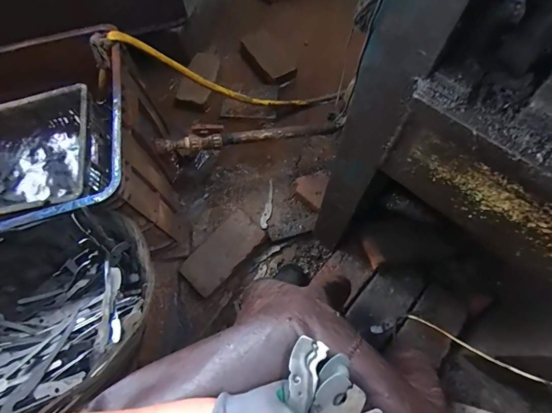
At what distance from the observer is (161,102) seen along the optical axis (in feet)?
4.042

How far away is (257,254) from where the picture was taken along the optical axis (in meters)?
0.902

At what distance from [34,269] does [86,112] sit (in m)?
0.376

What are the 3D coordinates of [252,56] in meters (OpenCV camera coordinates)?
(-0.099, -0.646, 1.394)

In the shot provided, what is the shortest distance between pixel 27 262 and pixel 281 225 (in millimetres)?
598

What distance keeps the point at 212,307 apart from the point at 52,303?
0.363 m

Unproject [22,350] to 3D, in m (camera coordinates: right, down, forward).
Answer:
(-0.480, 0.273, 0.613)

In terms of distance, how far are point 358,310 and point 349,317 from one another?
0.094 ft

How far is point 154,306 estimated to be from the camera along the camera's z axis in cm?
89.1

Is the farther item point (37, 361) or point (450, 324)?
point (450, 324)

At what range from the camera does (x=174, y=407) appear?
13.72 inches

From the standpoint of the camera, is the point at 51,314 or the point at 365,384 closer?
the point at 365,384

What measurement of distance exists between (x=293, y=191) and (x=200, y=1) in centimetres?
83.9

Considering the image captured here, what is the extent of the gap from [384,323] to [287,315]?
0.495 meters

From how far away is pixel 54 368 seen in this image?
1.918 ft

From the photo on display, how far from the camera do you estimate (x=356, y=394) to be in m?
0.333

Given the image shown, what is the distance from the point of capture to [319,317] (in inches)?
16.22

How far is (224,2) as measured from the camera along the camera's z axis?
1.431m

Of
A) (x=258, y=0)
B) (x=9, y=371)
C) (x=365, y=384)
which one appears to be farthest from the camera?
(x=258, y=0)

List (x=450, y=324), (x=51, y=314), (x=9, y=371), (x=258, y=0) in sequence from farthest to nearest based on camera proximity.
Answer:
(x=258, y=0) → (x=450, y=324) → (x=51, y=314) → (x=9, y=371)

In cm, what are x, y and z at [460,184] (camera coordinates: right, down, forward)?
(23.8, -2.9, 41.8)

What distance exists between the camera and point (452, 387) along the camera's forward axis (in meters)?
0.786

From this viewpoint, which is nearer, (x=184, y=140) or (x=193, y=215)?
(x=184, y=140)
